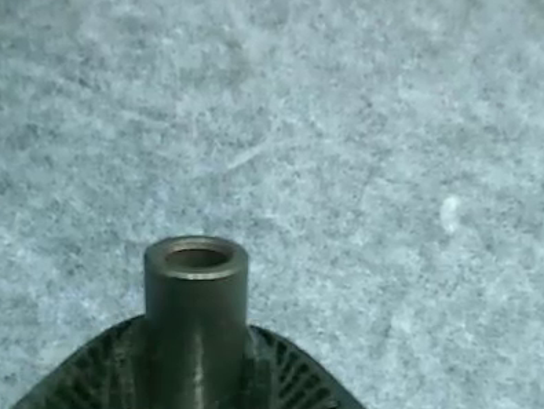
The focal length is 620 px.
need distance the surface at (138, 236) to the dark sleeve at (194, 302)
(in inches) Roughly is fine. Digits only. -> 2
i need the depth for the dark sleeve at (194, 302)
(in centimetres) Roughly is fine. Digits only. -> 10
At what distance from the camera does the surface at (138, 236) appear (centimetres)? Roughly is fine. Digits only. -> 15
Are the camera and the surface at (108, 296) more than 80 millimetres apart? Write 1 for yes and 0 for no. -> 1
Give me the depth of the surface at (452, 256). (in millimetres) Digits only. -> 163
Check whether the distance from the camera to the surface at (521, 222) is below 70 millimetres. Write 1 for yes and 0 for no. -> 0
